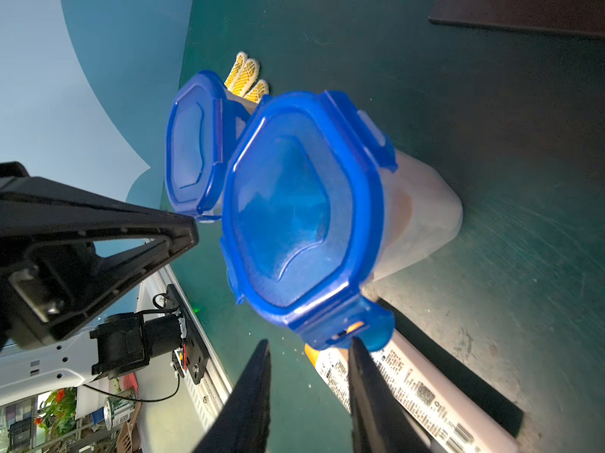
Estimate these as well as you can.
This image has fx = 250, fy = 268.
Between the spot at [141, 319] and the spot at [428, 127], which is further from where the shot was taken?
=> My answer is the spot at [141, 319].
hey which is further back, the spot at [264, 266] or the spot at [217, 59]
=> The spot at [217, 59] lies farther out.
What is the distance between the camera and the spot at [499, 432]?
=> The depth is 15.8 centimeters.
Find the distance between the spot at [179, 189] and the spot at [141, 319].
=> Somewhere around 40.7 centimeters.
Please tell me the depth of the spot at [440, 111] as seen from the camera.
=> About 19.0 centimeters from the camera.
Length of the straight line joining the spot at [264, 266] and the spot at [428, 127]?
=> Around 17.0 centimeters, point to point.
how far is the spot at [217, 59] from the spot at [440, 111] in real life
=> I'd say 39.8 centimeters.
quick q: the spot at [179, 189] under 10 centimeters from the cam?
=> No.
